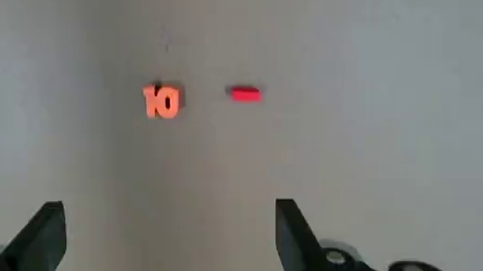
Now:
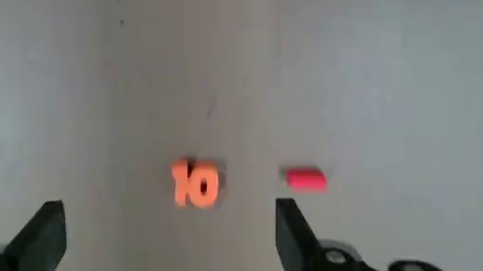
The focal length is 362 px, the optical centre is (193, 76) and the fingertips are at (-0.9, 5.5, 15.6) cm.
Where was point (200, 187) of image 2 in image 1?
[165, 103]
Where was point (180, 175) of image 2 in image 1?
[149, 94]
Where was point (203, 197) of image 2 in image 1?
[168, 110]
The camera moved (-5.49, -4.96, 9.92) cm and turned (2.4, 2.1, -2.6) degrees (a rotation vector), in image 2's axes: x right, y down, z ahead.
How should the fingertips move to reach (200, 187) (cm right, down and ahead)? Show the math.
In image 1: (165, 103)
Lens distortion: small
With the camera's turn undone = (165, 103) rotated by (-2.4, -2.1, 2.6) degrees = (150, 117)
Shift in y = 117 − 187 = -70 px
Pixels from centre = 117 − 76 = 41 px
Depth = (focal length × move down − pixels from centre × move ahead) ÷ shift = (362 × (-4.96) − 41 × 9.92) ÷ (-70) = (-1795.52 − 406.72) ÷ (-70) = -2202.24 ÷ (-70) = 31.5 cm
Right of the camera = (x − centre x) × depth ÷ focal length = (200 − 193) × 31.5 ÷ 362 = 0.6 cm
Down from the camera = (y − centre y) × depth ÷ focal length = (187 − 76) × 31.5 ÷ 362 = 9.7 cm
From the fingertips = (right, down, depth) − fingertips = (0.6, 9.7, 31.5) − (-0.9, 5.5, 15.6) = (1.5, 4.2, 15.9) cm
Is that point where the fingertips would close? no
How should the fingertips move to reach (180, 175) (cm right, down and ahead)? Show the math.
In image 1: (149, 94)
Lens distortion: small
With the camera's turn undone = (149, 94) rotated by (-2.4, -2.1, 2.6) degrees = (134, 107)
Shift in y = 107 − 175 = -68 px
Pixels from centre = 107 − 76 = 31 px
Depth = (focal length × move down − pixels from centre × move ahead) ÷ shift = (362 × (-4.96) − 31 × 9.92) ÷ (-68) = (-1795.52 − 307.52) ÷ (-68) = -2103.04 ÷ (-68) = 30.9 cm
Right of the camera = (x − centre x) × depth ÷ focal length = (180 − 193) × 30.9 ÷ 362 = -1.1 cm
Down from the camera = (y − centre y) × depth ÷ focal length = (175 − 76) × 30.9 ÷ 362 = 8.5 cm
From the fingertips = (right, down, depth) − fingertips = (-1.1, 8.5, 30.9) − (-0.9, 5.5, 15.6) = (-0.2, 3.0, 15.3) cm
Is that point where the fingertips would close? no
